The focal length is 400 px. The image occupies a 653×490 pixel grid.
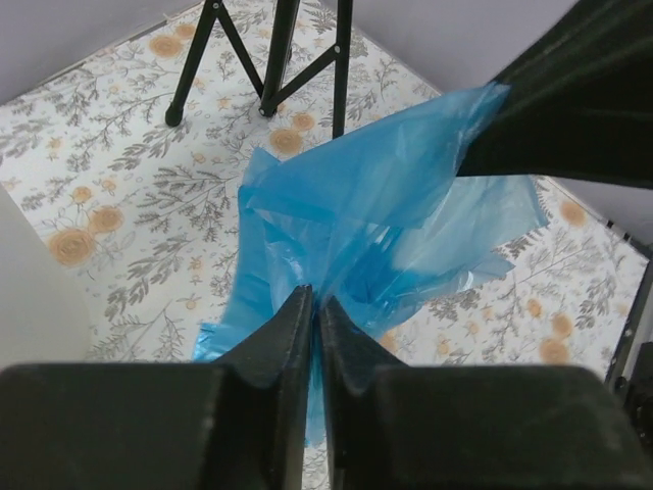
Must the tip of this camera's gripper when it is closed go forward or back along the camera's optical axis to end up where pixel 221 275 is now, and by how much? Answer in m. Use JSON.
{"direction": "forward", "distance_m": 0.255}

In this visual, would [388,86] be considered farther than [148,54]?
Yes

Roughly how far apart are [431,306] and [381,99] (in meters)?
0.299

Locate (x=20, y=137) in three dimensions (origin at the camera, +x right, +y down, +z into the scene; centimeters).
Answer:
(-31.2, -11.7, 41.4)

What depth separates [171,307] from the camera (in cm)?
38.0

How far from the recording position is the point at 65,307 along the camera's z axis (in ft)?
0.933

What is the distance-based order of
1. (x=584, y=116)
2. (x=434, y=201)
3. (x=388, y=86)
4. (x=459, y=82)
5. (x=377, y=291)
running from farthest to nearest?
1. (x=459, y=82)
2. (x=388, y=86)
3. (x=377, y=291)
4. (x=434, y=201)
5. (x=584, y=116)

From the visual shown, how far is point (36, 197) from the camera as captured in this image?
0.392 metres

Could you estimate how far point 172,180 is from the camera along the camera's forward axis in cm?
43.4

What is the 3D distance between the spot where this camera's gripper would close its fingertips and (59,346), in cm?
22.5

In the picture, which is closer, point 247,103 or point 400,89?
point 247,103

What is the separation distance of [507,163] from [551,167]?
13 mm

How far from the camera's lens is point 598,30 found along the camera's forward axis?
8.7 centimetres

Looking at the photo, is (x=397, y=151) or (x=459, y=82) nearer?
(x=397, y=151)

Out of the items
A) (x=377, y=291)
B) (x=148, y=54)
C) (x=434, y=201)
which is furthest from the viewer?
(x=148, y=54)

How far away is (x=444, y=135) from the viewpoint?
11.4 centimetres

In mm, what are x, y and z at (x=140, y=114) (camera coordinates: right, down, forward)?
(-206, -154, 459)

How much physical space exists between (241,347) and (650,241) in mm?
724

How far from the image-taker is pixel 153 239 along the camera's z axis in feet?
1.321

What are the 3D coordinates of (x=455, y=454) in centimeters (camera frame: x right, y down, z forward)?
(1.0, 1.5, 3.0)

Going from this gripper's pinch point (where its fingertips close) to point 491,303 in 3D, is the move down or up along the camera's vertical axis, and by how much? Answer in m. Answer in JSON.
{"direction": "down", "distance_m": 0.046}

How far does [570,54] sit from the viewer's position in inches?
3.61

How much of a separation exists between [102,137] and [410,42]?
1.531 feet

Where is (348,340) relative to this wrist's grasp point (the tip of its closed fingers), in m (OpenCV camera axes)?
(0.008, 0.003, -0.056)

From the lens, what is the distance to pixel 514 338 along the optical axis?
45.3cm

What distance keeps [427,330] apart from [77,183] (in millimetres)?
398
